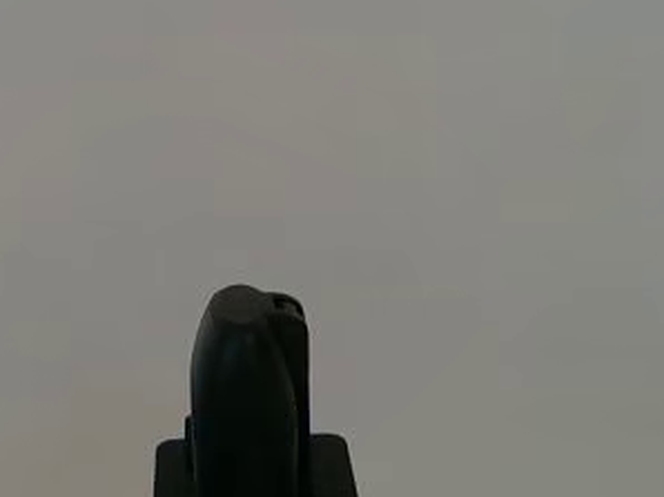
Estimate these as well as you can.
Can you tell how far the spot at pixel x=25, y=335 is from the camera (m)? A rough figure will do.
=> 0.61
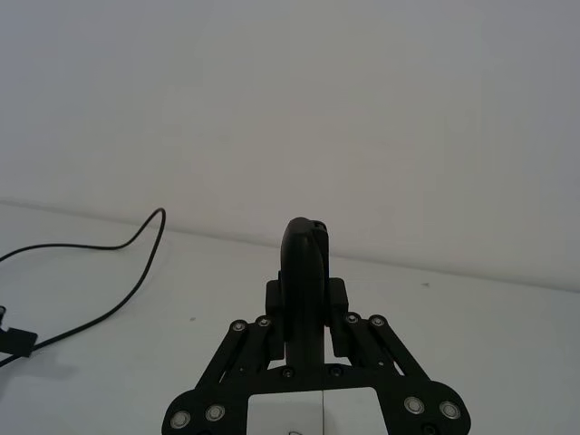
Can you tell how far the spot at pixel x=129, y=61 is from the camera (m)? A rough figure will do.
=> 0.51
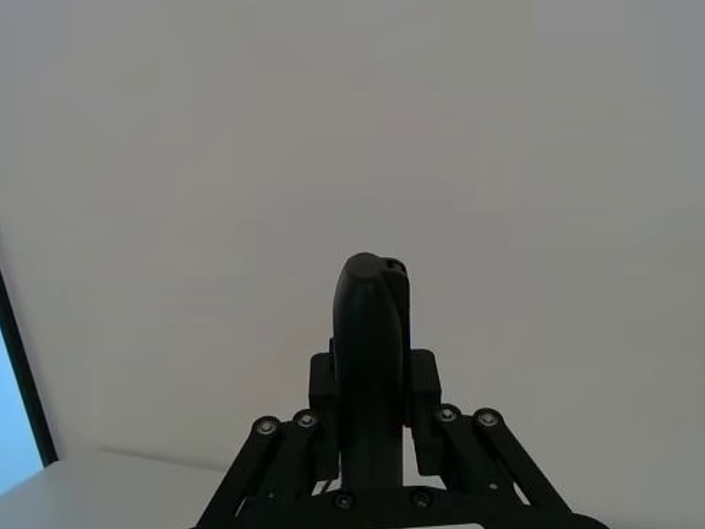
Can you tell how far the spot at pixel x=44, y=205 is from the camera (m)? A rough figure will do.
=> 0.73
